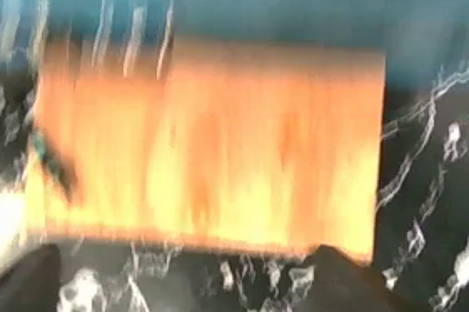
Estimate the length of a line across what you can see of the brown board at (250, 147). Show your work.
Actual span: about 21.7 cm
Opposite edges: (38, 130), (379, 158)
Apparent span = sqrt((379 - 38)^2 + (158 - 130)^2) = 342 px
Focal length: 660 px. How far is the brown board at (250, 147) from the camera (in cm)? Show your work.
Depth = focal length * actual span / apparent span = 660 * 21.7 / 342 = 41.9 cm
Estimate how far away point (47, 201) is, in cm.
41.6
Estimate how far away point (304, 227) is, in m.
0.41
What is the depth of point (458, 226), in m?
0.42
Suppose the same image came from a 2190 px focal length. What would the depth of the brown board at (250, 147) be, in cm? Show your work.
Depth = focal length * actual span / apparent span = 2190 * 21.7 / 342 = 139.0 cm
